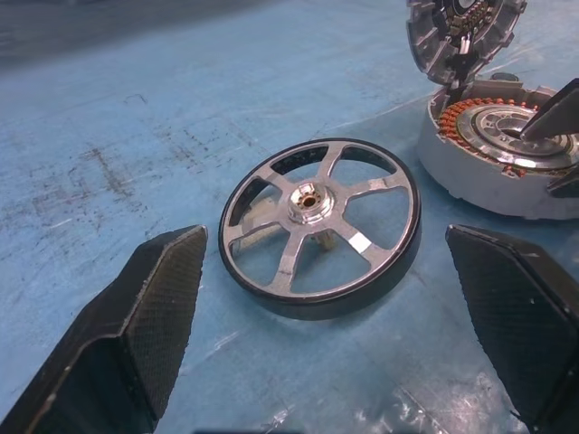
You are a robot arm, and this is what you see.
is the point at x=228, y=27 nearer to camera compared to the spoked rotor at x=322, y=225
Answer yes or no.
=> no
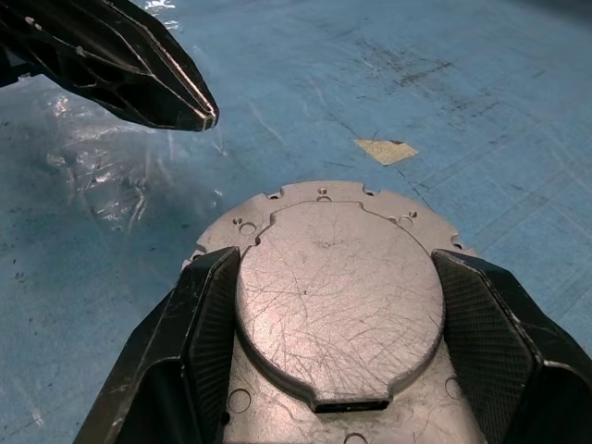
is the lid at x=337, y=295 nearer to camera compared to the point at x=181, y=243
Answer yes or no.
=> yes
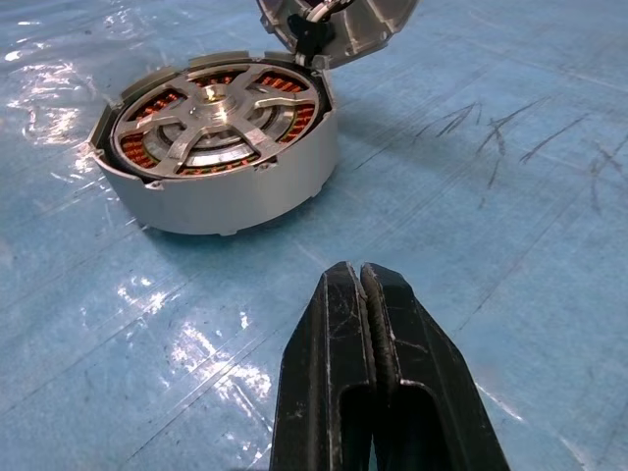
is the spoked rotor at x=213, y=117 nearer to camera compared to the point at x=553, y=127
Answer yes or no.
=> yes
